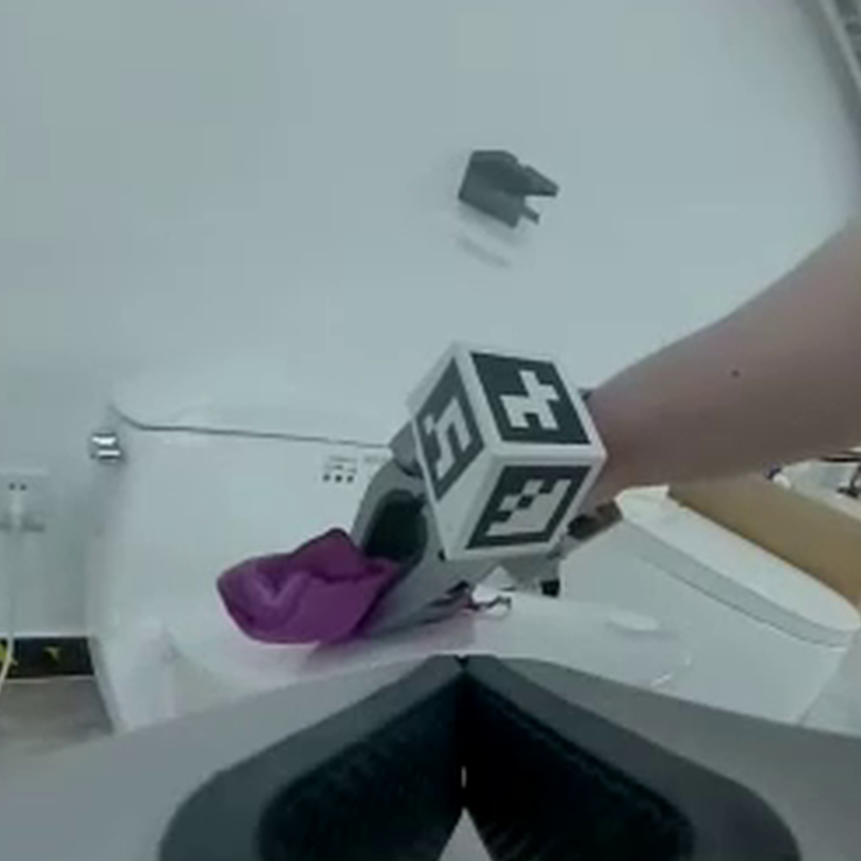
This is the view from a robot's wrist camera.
Q1. 3 centimeters wide hole, the cloth located at (309, 596) pass or not
A1. No

Q2. Given the cloth located at (309, 596) and the lid located at (677, 540), return the one farther from the camera.
A2. lid

